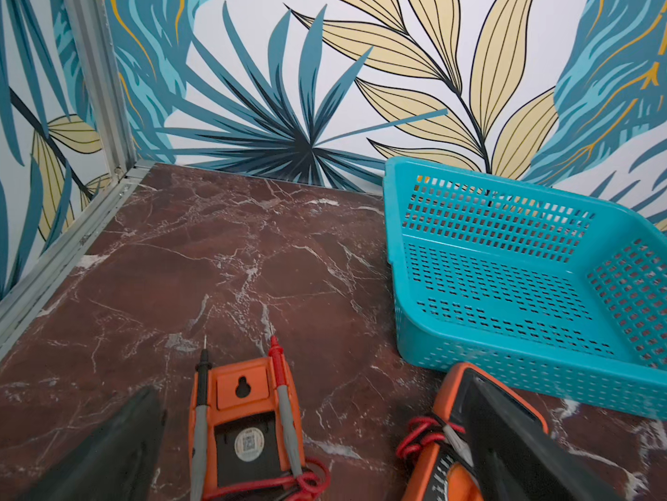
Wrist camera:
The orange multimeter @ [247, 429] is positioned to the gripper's left.
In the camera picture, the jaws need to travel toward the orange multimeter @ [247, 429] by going down.
